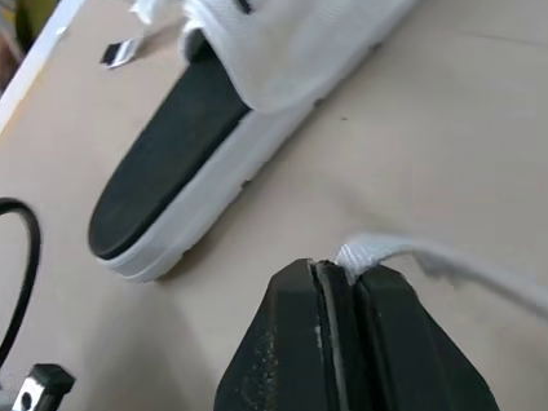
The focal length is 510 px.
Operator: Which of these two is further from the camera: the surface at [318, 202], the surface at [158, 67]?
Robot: The surface at [158, 67]
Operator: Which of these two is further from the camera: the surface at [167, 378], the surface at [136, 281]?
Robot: The surface at [136, 281]
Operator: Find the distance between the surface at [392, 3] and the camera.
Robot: 22.1cm
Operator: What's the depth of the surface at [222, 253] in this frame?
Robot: 22.1cm
